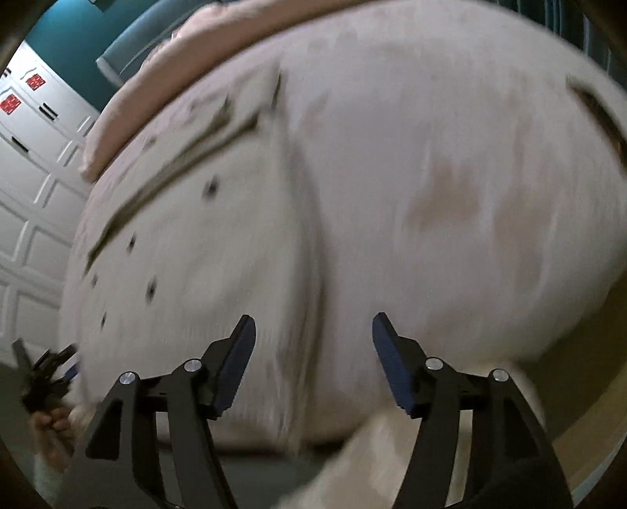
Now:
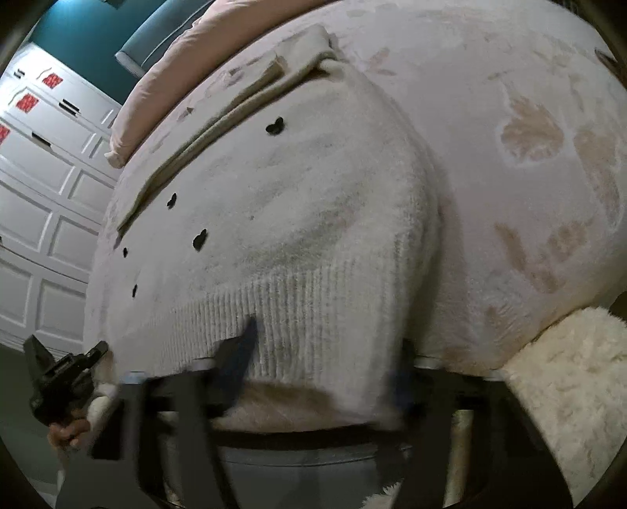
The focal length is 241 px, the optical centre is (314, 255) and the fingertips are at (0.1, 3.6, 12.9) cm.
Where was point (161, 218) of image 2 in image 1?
[123, 257]
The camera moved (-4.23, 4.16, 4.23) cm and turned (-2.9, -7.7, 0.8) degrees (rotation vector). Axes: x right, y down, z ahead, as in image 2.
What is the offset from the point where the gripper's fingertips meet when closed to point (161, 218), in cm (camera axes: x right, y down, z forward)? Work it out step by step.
Same point in image 1: (123, 257)
Lens distortion: too large to triangulate
Estimated depth ≈ 27.2 cm
Right of the camera ≈ -20.3 cm
Down from the camera ≈ -4.9 cm
From the fingertips = (right, down, depth) - fingertips = (-20.3, -4.9, 27.2) - (0.1, 3.6, 12.9) = (-20.4, -8.5, 14.3) cm
Between the fingers? no
